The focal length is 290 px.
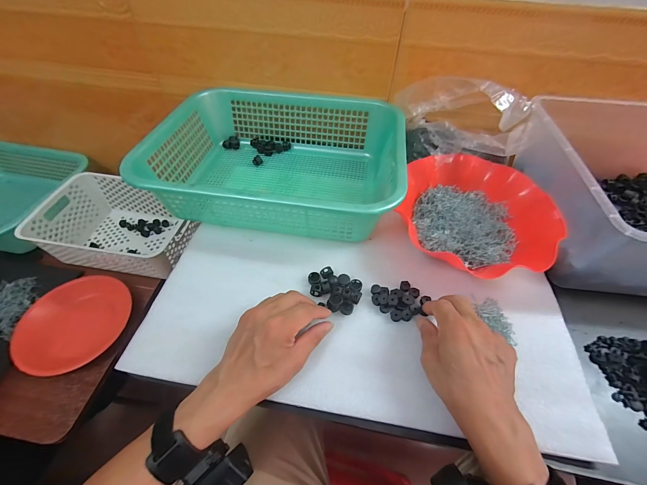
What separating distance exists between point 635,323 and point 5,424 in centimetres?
94.1

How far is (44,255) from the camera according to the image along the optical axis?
68.2cm

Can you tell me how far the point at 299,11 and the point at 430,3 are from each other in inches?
7.76

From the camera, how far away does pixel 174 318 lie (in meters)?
0.377

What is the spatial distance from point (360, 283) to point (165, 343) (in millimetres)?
254

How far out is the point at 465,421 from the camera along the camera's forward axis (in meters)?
0.261

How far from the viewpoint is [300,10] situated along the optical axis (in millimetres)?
460

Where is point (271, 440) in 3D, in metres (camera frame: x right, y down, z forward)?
(-0.077, 0.296, 0.436)

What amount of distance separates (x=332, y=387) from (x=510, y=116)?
46.5 centimetres

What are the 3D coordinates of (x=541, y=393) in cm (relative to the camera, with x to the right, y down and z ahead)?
(23.7, 16.5, 31.8)

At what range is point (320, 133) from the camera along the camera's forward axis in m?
0.579

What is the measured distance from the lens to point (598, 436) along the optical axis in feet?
0.948

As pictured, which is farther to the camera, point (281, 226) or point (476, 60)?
point (476, 60)

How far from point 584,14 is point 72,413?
0.991 meters

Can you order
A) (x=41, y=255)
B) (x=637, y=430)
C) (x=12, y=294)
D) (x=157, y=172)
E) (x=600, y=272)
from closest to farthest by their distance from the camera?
(x=637, y=430)
(x=600, y=272)
(x=157, y=172)
(x=12, y=294)
(x=41, y=255)

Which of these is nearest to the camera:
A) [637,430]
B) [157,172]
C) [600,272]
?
[637,430]

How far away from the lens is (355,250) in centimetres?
43.4

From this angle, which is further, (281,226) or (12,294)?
(12,294)

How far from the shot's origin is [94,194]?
737mm

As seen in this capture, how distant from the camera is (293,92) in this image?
1.844 feet

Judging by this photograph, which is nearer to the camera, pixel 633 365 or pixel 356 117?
pixel 633 365

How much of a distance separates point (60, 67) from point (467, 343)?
1223 millimetres

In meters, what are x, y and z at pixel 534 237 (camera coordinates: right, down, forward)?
(0.296, -0.007, 0.408)
